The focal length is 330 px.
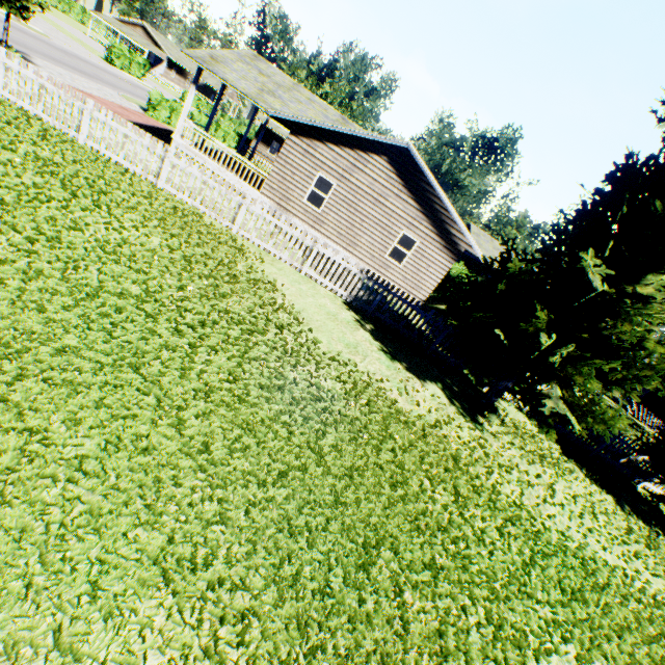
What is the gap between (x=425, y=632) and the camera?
3279 millimetres

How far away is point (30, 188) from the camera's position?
230 inches

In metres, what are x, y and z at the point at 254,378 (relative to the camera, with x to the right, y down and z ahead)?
(-1.16, 0.68, 4.91)

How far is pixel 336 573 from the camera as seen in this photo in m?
3.23

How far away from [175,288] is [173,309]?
2.29 feet

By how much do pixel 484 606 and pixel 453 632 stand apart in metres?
0.73

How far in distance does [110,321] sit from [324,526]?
359 cm

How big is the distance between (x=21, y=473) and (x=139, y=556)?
107cm

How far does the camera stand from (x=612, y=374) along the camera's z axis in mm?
7277

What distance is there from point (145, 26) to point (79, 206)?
75.2 metres

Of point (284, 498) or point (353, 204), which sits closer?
point (284, 498)

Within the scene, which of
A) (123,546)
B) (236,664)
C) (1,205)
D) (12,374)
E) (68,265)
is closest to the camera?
(236,664)

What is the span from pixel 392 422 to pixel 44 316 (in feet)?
17.3

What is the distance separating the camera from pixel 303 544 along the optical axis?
10.9 feet

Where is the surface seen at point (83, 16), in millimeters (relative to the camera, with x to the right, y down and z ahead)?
(-50473, -64171, 67438)

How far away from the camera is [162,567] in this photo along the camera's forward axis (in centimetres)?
254

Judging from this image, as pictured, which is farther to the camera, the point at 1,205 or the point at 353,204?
the point at 353,204

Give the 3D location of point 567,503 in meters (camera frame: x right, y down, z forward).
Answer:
(5.40, 3.92, 7.63)

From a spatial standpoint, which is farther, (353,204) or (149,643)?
(353,204)

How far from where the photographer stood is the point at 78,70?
1001 inches

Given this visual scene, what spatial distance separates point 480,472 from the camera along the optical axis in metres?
6.59

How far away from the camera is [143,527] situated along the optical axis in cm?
264

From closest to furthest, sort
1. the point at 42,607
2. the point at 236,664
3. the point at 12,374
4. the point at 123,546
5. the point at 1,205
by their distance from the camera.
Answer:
the point at 42,607, the point at 236,664, the point at 123,546, the point at 12,374, the point at 1,205
